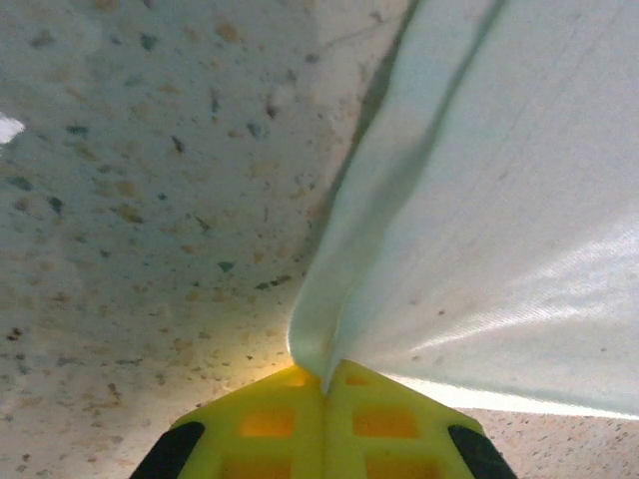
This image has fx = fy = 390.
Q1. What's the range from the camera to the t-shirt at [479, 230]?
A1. 3.3 in

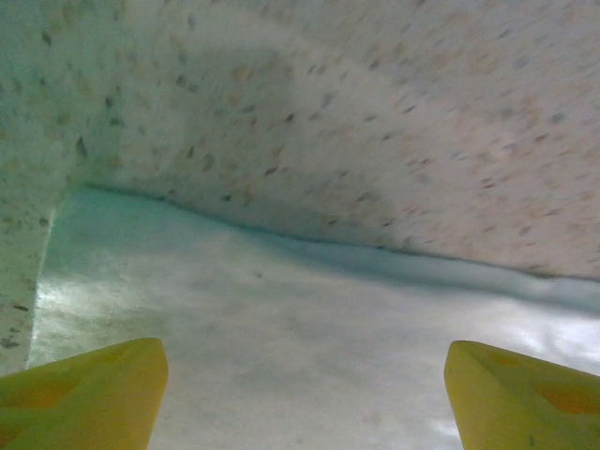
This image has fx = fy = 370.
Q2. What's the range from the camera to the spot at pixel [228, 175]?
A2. 3.7 in

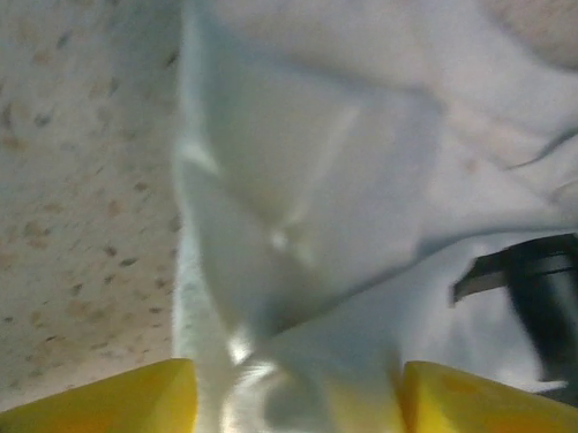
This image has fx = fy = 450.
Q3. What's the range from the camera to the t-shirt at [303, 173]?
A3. 4.0 in

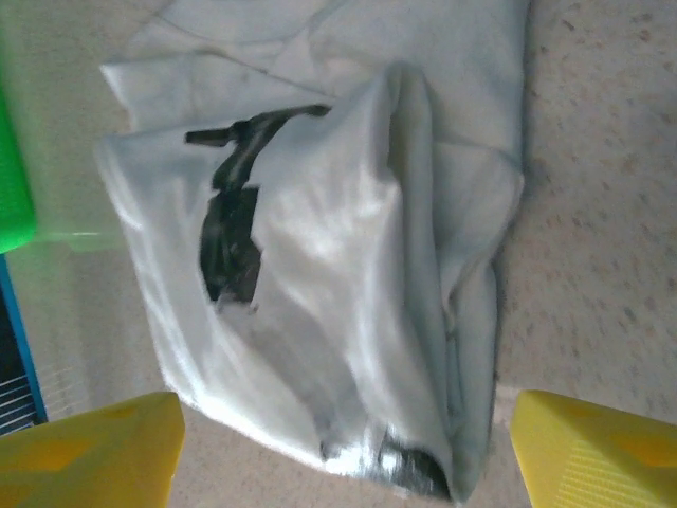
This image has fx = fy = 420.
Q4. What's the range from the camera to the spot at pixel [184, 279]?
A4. 8.8 in

